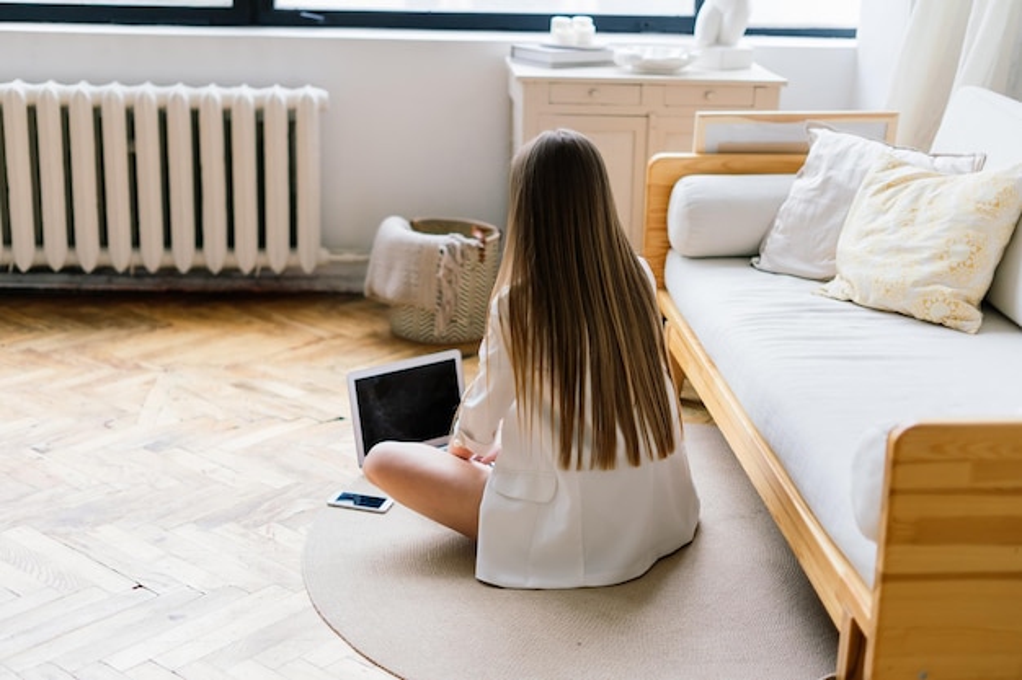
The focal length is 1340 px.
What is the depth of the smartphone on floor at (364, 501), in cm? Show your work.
Edges: (331, 498), (391, 507)
Actual size: about 11.2 cm
Apparent size = sqrt((391 - 331)^2 + (507 - 498)^2) = 61 px
Depth = focal length * actual size / apparent size = 1340 * 11.2 / 61 = 246.0 cm
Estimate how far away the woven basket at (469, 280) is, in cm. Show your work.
Edges: (459, 219), (429, 344)
Actual size: about 33.0 cm
Apparent size = sqrt((459 - 429)^2 + (344 - 219)^2) = 129 px
Depth = focal length * actual size / apparent size = 1340 * 33.0 / 129 = 342.8 cm
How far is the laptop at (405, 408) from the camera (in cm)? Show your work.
Edges: (352, 418), (463, 392)
Actual size: about 21.9 cm
Apparent size = sqrt((463 - 352)^2 + (418 - 392)^2) = 114 px
Depth = focal length * actual size / apparent size = 1340 * 21.9 / 114 = 257.4 cm
